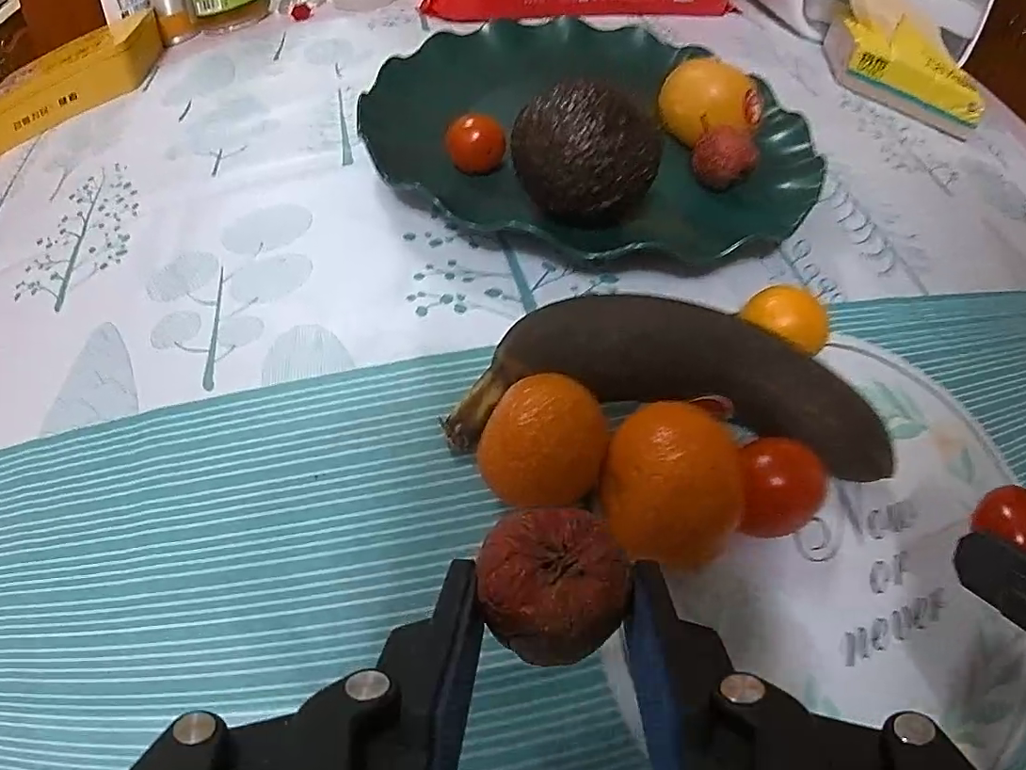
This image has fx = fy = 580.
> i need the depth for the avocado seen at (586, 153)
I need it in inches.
7.8
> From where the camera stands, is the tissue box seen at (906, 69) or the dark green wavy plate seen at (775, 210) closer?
dark green wavy plate
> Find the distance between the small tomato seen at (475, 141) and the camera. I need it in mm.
235
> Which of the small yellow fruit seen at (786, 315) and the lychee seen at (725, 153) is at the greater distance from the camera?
lychee
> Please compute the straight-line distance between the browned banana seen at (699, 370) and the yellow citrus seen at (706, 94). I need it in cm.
16.7
